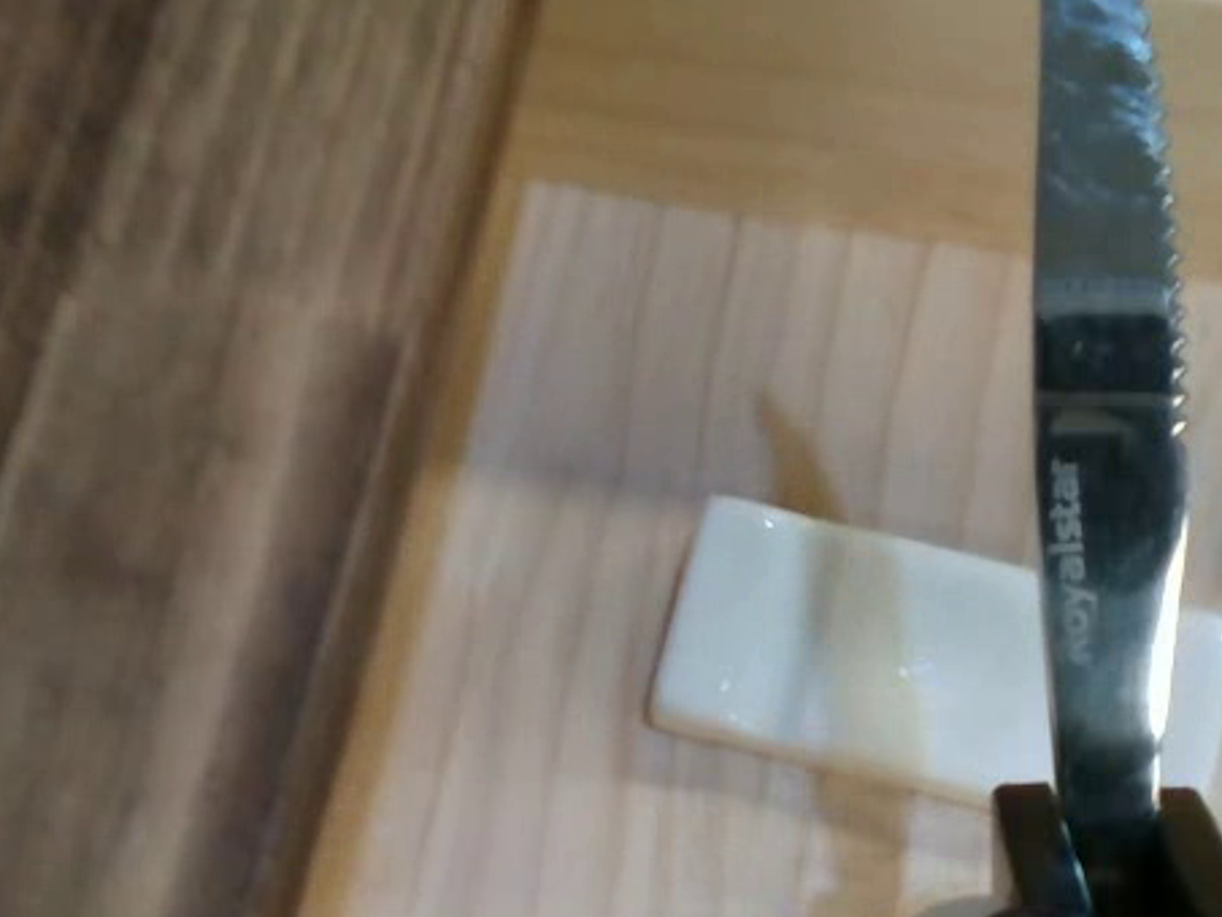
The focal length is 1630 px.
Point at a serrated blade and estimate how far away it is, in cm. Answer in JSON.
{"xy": [1109, 398], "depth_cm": 15.7}
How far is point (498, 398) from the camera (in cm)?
33.8
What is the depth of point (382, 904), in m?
0.310
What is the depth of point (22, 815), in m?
0.205
